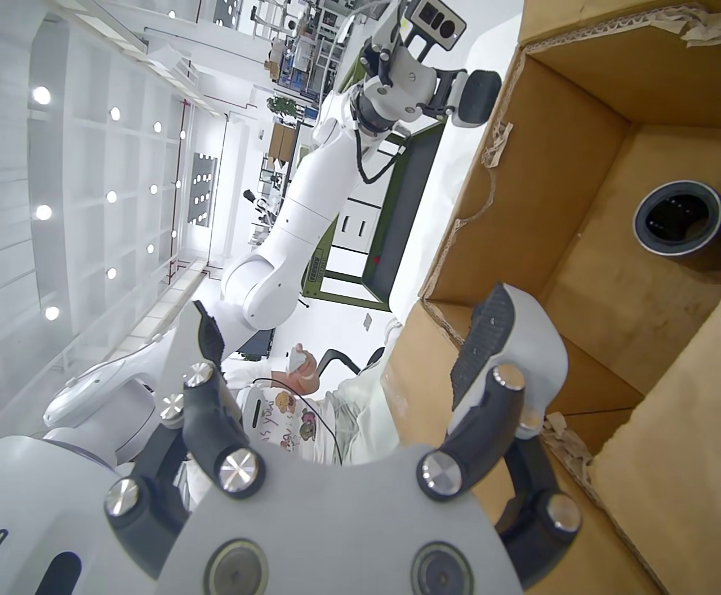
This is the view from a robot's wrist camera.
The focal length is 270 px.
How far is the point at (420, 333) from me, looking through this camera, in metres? 0.268
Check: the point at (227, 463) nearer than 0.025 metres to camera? no
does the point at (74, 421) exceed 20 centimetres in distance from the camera yes
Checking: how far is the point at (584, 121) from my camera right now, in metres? 0.230
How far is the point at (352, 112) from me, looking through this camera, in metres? 0.337
